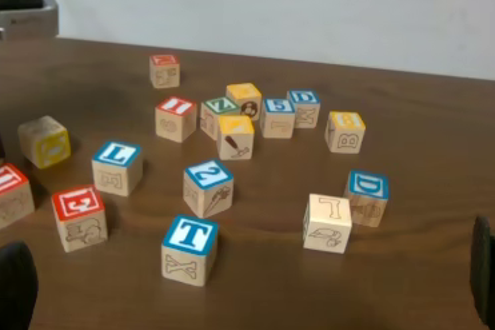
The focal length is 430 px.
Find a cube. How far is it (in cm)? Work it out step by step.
Location: (188, 250)
Opposite edges: (181, 280), (196, 220)
Size in the image = √((196 - 181)² + (280 - 220)²) = 62 px
Real size ≈ 4.0 cm
Depth = focal length · real size / size in the image = 430 · 4.0 / 62 = 27.7 cm
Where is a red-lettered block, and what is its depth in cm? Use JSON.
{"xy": [2, 191], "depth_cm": 29.8}
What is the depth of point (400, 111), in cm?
52.8
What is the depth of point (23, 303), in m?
0.087
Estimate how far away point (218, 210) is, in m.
0.344
